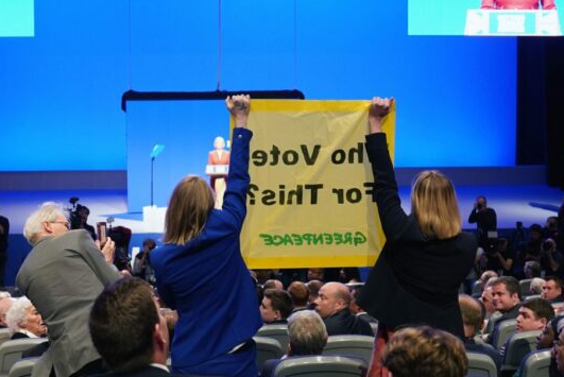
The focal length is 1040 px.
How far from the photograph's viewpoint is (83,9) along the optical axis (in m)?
18.4

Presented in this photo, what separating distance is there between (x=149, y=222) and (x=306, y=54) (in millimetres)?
6242

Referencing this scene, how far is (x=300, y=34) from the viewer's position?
18594 millimetres

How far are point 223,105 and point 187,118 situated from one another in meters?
0.55

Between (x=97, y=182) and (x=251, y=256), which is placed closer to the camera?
(x=251, y=256)

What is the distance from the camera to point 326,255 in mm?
3928

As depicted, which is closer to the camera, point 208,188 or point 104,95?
point 208,188

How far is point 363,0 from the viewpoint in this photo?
1863cm

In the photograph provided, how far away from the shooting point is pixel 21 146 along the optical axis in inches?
741

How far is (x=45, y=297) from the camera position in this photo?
3828mm

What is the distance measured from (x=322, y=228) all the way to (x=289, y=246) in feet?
0.46

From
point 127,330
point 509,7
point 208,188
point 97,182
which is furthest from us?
point 97,182

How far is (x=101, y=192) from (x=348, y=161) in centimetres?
1494

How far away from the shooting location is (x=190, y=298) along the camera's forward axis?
3501 millimetres

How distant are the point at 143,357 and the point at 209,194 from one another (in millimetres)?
1182

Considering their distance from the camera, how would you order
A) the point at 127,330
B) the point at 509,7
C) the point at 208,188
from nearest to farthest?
the point at 127,330 < the point at 208,188 < the point at 509,7

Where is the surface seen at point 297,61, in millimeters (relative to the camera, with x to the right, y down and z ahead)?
(287, -2298, 18672)

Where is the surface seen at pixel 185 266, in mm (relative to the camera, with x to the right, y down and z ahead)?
(-322, 258, 3455)

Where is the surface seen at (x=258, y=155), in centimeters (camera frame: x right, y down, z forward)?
(-9, -12, 391)

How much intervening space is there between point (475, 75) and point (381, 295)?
54.0ft

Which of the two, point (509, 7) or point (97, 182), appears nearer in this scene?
point (509, 7)

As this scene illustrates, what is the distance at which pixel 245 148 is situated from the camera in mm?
3692

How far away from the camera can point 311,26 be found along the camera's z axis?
1864cm
